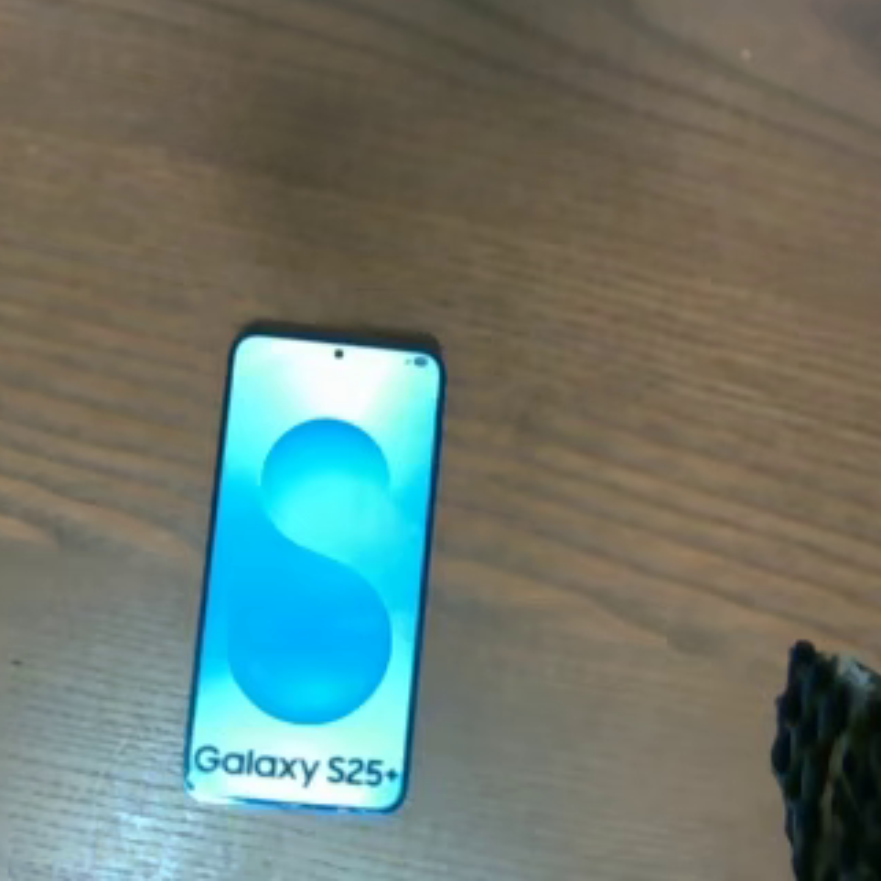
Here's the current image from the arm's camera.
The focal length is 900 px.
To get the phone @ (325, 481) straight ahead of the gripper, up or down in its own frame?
Down.

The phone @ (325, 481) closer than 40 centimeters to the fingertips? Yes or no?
Yes.

